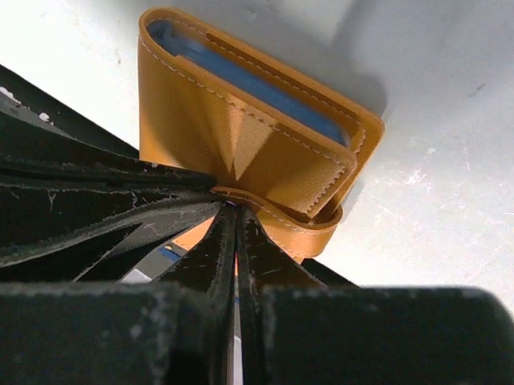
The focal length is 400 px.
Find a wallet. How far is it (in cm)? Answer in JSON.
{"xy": [245, 122], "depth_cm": 11.4}
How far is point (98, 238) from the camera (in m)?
0.112
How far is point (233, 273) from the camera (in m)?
0.087
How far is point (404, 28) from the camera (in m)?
0.091
